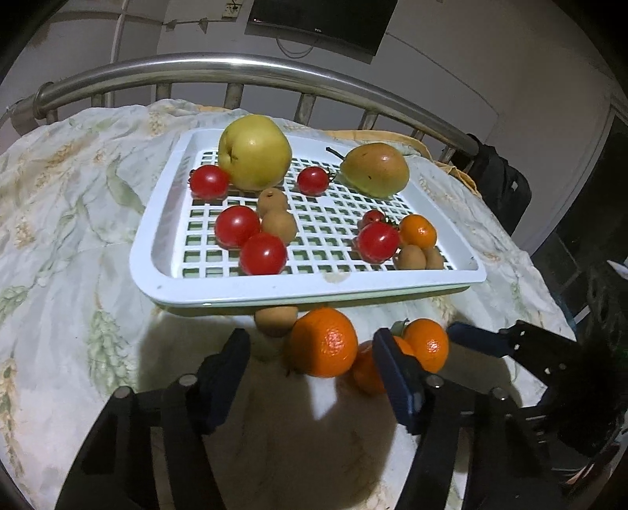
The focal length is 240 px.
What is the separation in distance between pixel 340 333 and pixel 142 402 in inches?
3.80

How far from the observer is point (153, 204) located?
13.6cm

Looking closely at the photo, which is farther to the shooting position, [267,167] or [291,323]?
[267,167]

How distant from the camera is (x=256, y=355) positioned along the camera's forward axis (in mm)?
127

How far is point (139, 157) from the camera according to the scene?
209 millimetres

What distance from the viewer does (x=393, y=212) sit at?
0.278 meters

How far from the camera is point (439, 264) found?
0.194 m

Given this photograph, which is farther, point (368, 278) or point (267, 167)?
point (267, 167)

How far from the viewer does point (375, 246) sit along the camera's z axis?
181 mm

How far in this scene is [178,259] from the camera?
14.4cm

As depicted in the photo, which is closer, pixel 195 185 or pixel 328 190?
pixel 195 185

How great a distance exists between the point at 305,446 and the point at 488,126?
100.50 inches

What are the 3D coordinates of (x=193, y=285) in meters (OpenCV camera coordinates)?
(-0.057, 0.007, 0.108)

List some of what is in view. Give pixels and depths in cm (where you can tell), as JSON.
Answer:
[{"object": "white tray", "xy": [314, 286], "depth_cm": 12.9}, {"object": "pear", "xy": [375, 170], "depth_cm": 24.5}, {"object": "yellow apple", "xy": [254, 158], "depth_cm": 17.3}, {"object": "orange", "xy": [323, 342], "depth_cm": 11.5}, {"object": "bedsheet", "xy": [71, 243]}]

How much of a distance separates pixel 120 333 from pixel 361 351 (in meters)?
0.145

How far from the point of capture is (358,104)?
1.295ft

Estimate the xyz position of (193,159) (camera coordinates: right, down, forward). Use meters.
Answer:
(-0.130, -0.123, 0.226)

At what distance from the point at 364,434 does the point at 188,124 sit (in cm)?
38.1
